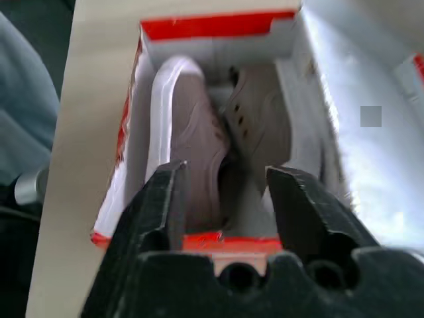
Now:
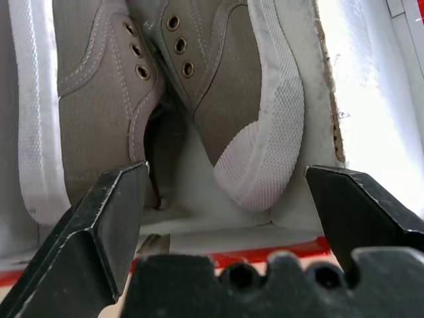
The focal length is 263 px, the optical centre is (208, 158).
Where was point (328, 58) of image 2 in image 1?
[329, 119]
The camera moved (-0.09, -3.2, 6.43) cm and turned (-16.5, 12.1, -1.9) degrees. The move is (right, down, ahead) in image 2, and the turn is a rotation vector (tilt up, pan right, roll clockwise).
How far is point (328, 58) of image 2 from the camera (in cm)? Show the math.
Same point in image 1: (329, 119)
Lens distortion: small
Without the rotation = (329, 119) rotated by (16.5, -12.1, 1.9) degrees = (276, 45)
Disparity in x = 276 - 328 = -52 px
Pixels from centre = 276 - 208 = 68 px
Depth = (focal length * move right - pixels from centre * move ahead) / disparity = (263 * (-0.09) - 68 * 6.43) / (-52) = (-23.67 - 437.24) / (-52) = -460.91 / (-52) = 8.9 cm
